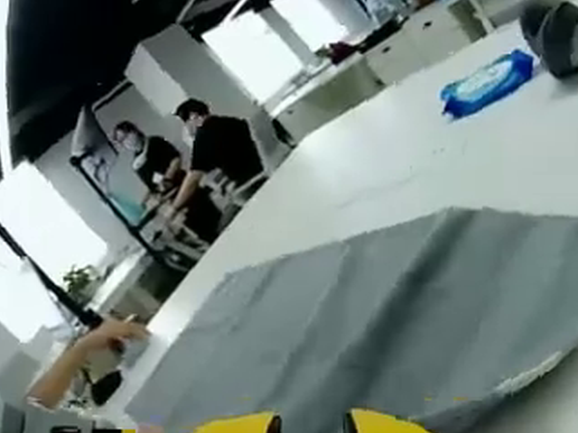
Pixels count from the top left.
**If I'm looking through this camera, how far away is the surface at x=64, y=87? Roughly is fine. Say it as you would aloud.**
Three hundred eighty-three centimetres

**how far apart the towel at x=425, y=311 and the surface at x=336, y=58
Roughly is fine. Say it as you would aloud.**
Three hundred eighty-nine centimetres

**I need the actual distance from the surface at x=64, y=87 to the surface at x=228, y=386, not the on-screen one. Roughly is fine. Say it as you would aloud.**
Four hundred sixty-six centimetres

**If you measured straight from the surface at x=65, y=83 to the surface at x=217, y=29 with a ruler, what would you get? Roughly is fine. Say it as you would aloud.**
Two hundred sixty-six centimetres

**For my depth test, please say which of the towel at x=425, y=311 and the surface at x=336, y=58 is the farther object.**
The surface at x=336, y=58

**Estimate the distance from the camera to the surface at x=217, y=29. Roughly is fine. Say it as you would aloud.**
Five hundred fifty centimetres

